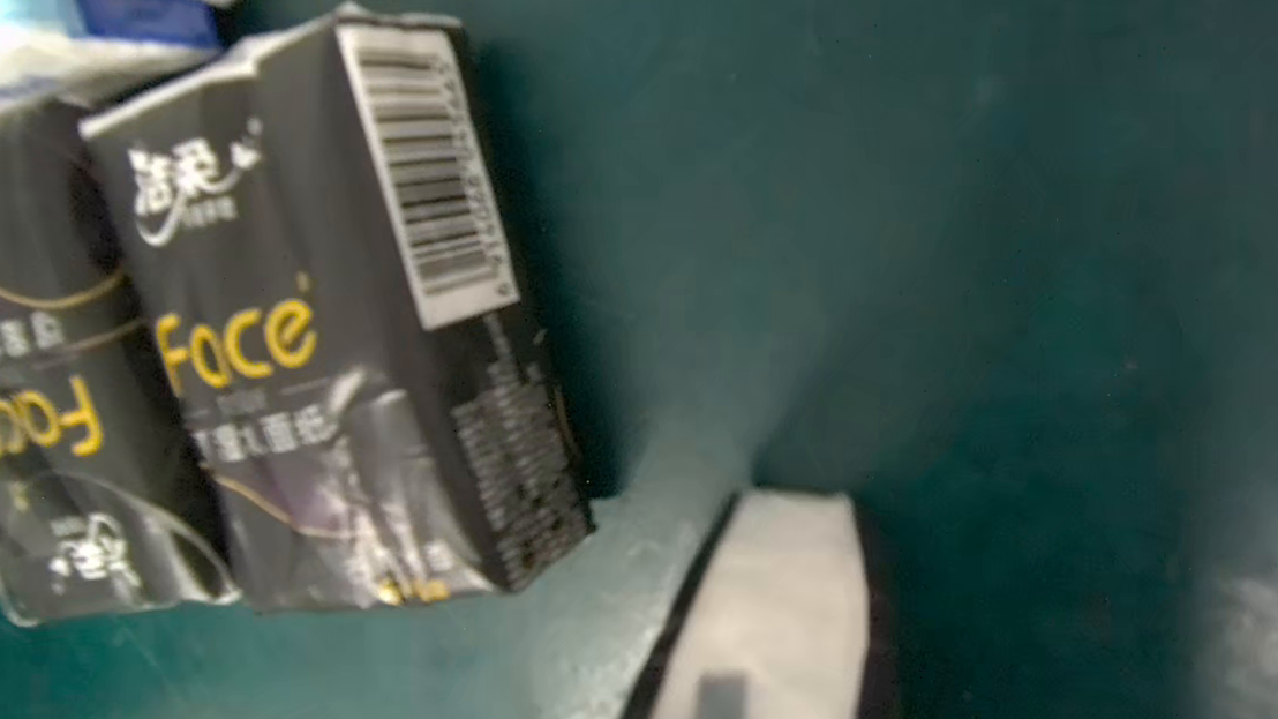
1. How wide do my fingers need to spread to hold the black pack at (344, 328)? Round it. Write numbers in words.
five centimetres
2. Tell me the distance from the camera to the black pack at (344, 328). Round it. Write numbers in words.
nine centimetres
